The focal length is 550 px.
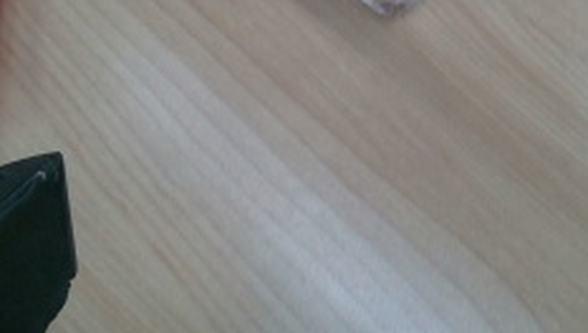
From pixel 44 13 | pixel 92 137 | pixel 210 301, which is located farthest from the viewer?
pixel 44 13

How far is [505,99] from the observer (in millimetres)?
218

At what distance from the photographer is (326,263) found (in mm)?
187

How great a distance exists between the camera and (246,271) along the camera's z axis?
7.26 inches

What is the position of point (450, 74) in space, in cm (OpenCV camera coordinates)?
(6.4, -3.8, 22.2)

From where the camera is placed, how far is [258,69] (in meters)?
0.22

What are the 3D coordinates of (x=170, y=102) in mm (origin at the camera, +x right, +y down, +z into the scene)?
(-48, -25, 210)

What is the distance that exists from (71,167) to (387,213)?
11.4cm

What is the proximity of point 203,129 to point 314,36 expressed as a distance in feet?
0.20

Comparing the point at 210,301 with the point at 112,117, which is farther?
the point at 112,117

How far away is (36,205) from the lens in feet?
0.25

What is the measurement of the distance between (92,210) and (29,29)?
0.09 m

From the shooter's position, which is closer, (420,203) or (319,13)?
(420,203)

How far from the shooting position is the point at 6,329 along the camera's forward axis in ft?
0.23

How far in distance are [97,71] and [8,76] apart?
0.112 feet

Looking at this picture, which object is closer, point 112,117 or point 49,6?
point 112,117

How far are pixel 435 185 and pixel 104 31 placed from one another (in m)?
0.15

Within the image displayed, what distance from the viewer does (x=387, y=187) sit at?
0.20m

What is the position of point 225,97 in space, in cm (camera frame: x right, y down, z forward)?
(-2.7, -2.7, 21.3)

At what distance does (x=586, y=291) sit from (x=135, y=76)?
18.1 cm

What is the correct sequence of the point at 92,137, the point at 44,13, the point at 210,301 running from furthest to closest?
1. the point at 44,13
2. the point at 92,137
3. the point at 210,301

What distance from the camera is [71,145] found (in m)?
0.20

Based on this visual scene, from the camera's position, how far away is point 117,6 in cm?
22.9
